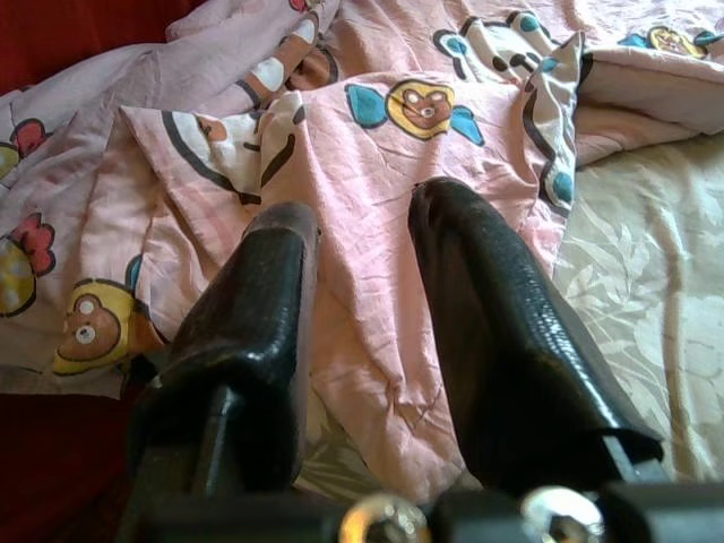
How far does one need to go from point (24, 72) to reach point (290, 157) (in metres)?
0.298

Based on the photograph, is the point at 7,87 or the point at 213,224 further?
the point at 7,87

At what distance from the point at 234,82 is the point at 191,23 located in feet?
0.286

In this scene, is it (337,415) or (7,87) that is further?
(7,87)

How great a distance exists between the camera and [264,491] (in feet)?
0.268

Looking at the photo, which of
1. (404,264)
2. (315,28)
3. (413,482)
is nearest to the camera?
(413,482)

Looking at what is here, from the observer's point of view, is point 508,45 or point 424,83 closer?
point 424,83

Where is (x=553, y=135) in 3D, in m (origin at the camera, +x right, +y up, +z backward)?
(0.185, 0.126, -0.426)

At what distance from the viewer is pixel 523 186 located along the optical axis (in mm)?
417

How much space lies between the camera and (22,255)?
1.222ft

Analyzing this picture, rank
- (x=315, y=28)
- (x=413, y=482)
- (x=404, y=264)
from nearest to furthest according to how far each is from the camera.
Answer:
(x=413, y=482) < (x=404, y=264) < (x=315, y=28)

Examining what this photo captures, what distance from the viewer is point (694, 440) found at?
0.322 meters

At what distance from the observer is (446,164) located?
0.402 meters

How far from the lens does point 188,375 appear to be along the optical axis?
0.068 metres

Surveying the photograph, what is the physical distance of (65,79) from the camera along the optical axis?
45.2cm

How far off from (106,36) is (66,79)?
0.249 ft

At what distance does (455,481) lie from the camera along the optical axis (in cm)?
31.8

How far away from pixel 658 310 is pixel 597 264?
0.061m

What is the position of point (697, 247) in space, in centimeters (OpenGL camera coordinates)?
(31.8, 1.9, -41.9)

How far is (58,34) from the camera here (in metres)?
0.442

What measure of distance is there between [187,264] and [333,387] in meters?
0.153

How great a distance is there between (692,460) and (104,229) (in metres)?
0.474

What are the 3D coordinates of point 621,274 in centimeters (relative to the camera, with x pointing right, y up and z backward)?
(23.4, -0.6, -39.9)
